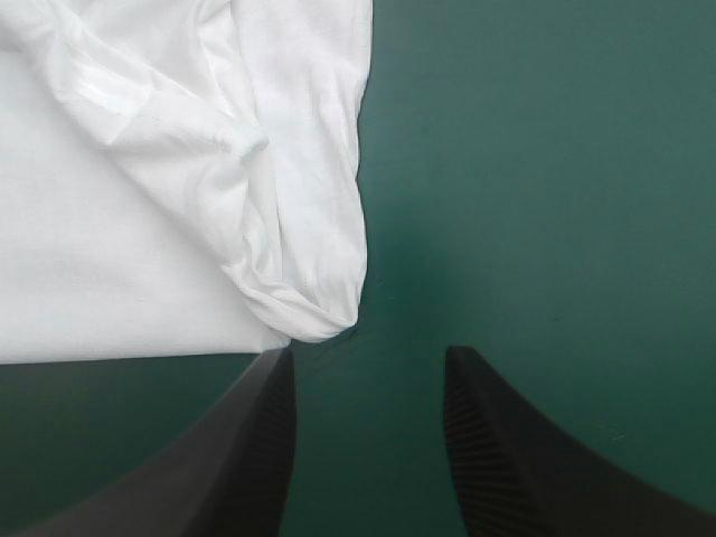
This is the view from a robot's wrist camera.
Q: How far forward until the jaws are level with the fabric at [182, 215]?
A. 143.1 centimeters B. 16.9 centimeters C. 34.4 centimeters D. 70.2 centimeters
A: B
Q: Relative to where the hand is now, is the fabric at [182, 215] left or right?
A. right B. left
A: B
